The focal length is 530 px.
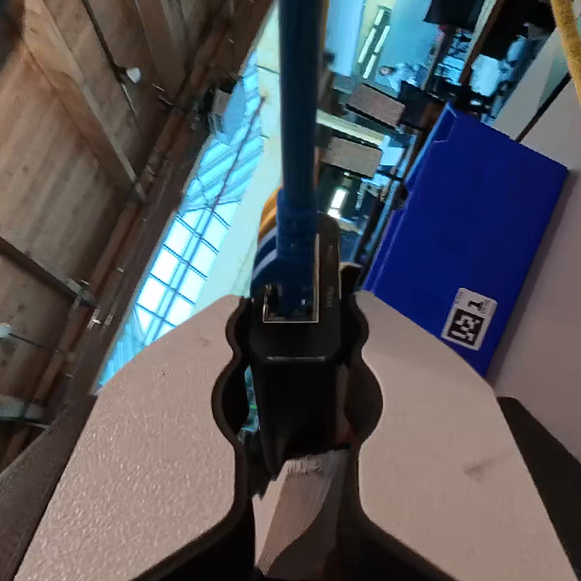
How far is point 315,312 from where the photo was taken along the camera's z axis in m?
0.118

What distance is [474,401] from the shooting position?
0.299 ft

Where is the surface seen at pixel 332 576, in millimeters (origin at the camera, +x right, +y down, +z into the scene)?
(15, 103, 181)

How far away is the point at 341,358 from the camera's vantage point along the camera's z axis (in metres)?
0.122

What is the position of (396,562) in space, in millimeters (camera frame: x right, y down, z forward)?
(14, 35, 65)

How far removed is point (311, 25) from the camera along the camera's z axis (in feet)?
0.260

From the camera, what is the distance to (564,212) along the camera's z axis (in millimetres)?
379

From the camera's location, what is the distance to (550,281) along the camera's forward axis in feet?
1.146

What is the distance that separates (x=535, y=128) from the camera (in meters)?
0.558

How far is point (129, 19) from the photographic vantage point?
4.939 meters

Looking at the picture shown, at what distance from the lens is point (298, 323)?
120 mm
